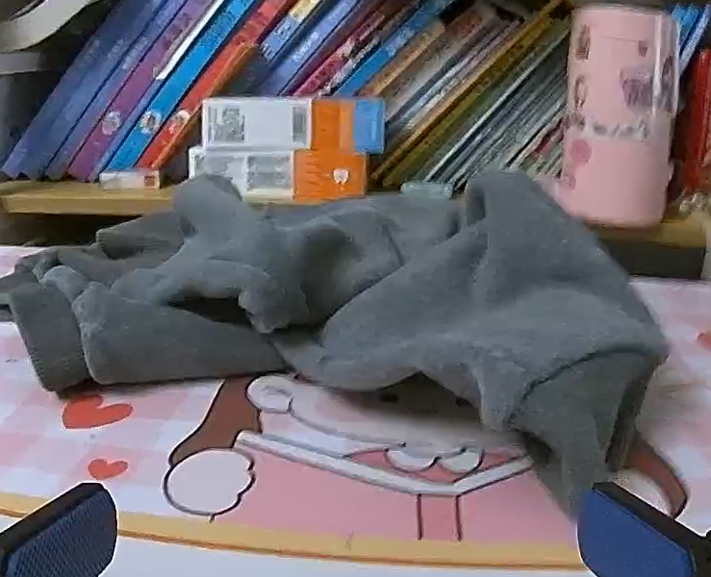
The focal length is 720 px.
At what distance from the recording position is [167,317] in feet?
1.107

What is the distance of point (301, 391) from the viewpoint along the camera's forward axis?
1.106 feet

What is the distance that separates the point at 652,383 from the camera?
0.348m

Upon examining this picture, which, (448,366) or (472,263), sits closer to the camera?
(448,366)

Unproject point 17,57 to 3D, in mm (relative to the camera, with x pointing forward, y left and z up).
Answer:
(603, 317, 222)

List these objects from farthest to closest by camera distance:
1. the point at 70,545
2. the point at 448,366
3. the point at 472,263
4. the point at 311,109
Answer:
the point at 311,109
the point at 472,263
the point at 448,366
the point at 70,545

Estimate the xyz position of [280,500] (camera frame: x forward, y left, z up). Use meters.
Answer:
(0.253, 0.027, -0.077)

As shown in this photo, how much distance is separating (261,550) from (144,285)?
0.174 m

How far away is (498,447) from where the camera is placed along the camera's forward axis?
0.292 m

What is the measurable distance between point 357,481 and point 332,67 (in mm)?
414

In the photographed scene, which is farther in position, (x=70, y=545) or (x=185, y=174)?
(x=185, y=174)

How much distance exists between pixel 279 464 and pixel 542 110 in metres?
0.416

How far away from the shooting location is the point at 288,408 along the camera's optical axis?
12.70 inches

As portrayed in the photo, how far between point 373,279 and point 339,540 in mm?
162

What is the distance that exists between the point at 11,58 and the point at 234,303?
42.0 cm

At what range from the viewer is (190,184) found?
416 millimetres

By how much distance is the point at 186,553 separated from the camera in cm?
22.1

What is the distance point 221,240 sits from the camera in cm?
36.3

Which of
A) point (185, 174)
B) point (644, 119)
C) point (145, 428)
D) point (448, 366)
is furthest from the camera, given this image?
point (185, 174)

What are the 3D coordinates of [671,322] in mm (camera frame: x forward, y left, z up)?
(435, -205, -21)

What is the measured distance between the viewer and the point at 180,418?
12.20 inches

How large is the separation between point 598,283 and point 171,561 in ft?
0.704

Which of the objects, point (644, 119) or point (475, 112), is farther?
point (475, 112)
